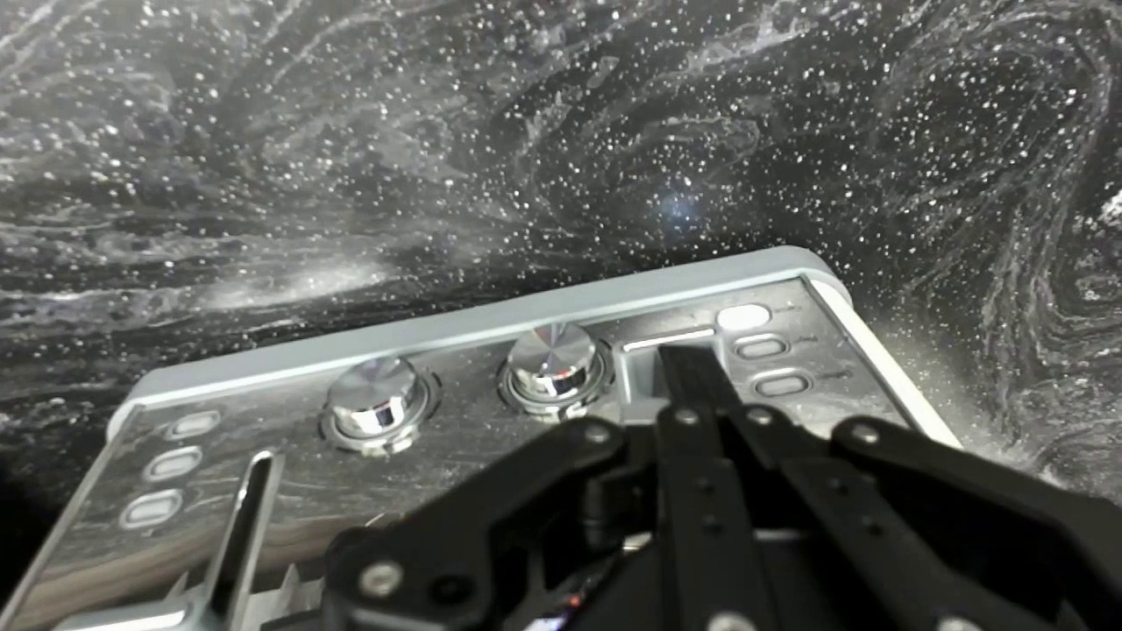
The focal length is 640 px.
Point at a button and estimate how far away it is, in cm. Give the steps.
Pixel: (744, 317)
Endpoints: (716, 322), (770, 313)
Size in pixels = √((770 - 716)² + (322 - 313)²) = 55 px
Physical size ≈ 1.9 cm
Distance = focal length × physical size / size in pixels = 640 × 1.9 / 55 = 22.1 cm
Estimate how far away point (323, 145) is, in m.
0.209
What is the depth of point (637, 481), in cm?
12.3
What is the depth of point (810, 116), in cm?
22.2
